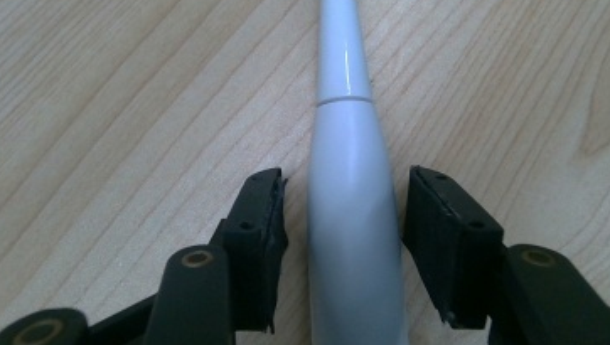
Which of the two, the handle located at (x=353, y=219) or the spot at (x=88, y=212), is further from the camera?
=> the spot at (x=88, y=212)
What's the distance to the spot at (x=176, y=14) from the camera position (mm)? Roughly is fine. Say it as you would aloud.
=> one hundred nineteen millimetres
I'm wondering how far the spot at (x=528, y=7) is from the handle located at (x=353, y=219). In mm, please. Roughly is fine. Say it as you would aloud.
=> ninety-three millimetres
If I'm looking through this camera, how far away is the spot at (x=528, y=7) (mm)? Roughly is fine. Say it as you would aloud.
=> one hundred fifteen millimetres
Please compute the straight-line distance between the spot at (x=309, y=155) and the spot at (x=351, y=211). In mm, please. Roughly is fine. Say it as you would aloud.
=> twenty-four millimetres
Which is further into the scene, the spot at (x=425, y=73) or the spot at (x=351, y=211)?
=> the spot at (x=425, y=73)
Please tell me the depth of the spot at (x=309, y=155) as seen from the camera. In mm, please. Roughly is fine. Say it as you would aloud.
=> one hundred two millimetres
